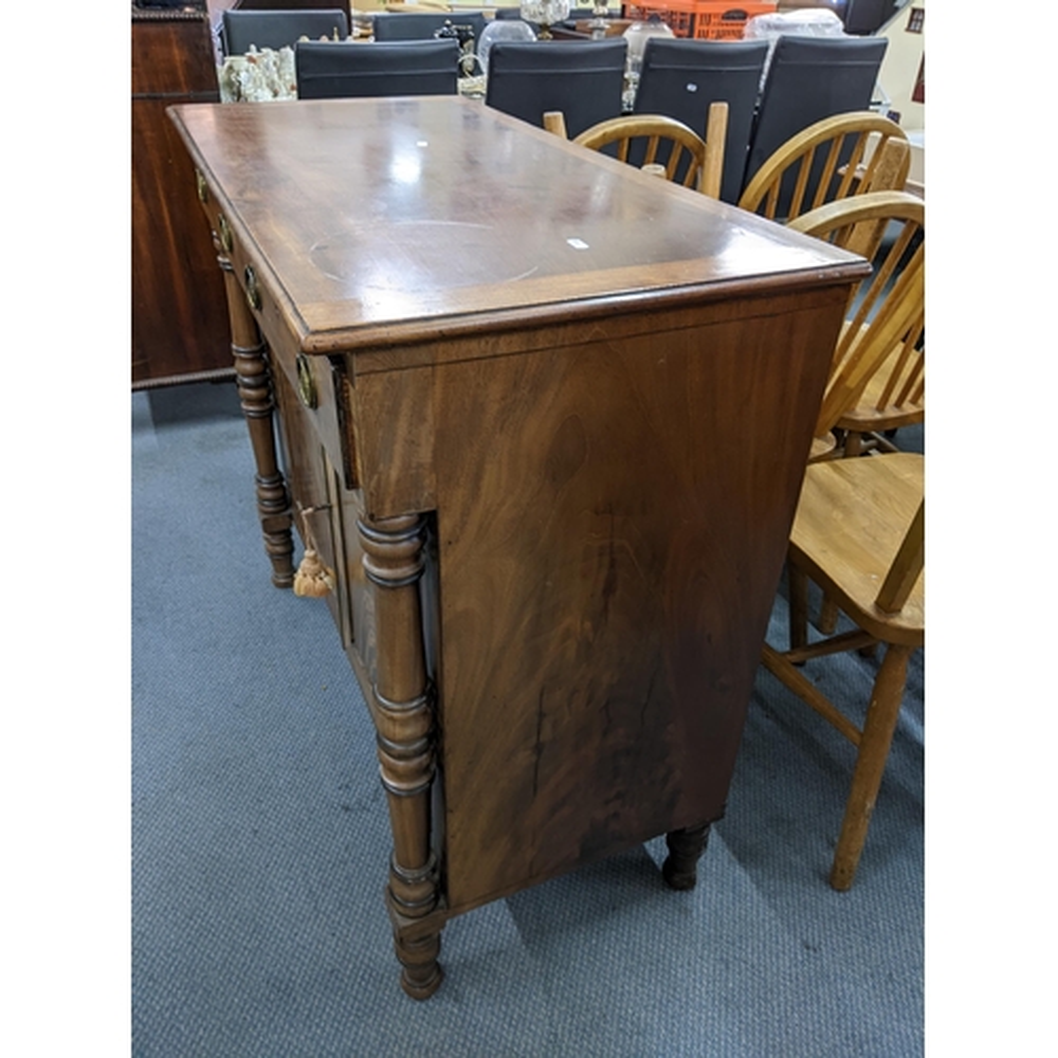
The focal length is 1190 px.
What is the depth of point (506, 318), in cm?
115.0
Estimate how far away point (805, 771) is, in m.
2.088
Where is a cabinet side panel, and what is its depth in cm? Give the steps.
Position in the image: (608, 580)
Opposite edges: (511, 889), (692, 331)
Size in the image = √((692 - 511)² + (889 - 331)²) = 587 px
Actual size ≈ 68.2 cm
Distance = focal length · actual size / size in the image = 1190 · 68.2 / 587 = 138.3 cm
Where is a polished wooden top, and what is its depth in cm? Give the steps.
Position in the image: (468, 219)
Opposite edges: (214, 187), (862, 269)
Size in the image = √((862 - 214)² + (269 - 187)²) = 653 px
Actual size ≈ 76.1 cm
Distance = focal length · actual size / size in the image = 1190 · 76.1 / 653 = 138.7 cm
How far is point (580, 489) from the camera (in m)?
1.300
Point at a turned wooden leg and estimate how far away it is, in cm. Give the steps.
Position in the image: (405, 743)
Opposite edges: (392, 519), (422, 997)
Size in the image = √((422 - 392)² + (997 - 519)²) = 479 px
Actual size ≈ 55.8 cm
Distance = focal length · actual size / size in the image = 1190 · 55.8 / 479 = 138.6 cm
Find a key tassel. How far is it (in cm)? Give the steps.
Position in the image: (312, 566)
Opposite edges: (299, 504), (316, 597)
Size in the image = √((316 - 299)² + (597 - 504)²) = 95 px
Actual size ≈ 14.9 cm
Distance = focal length · actual size / size in the image = 1190 · 14.9 / 95 = 186.6 cm
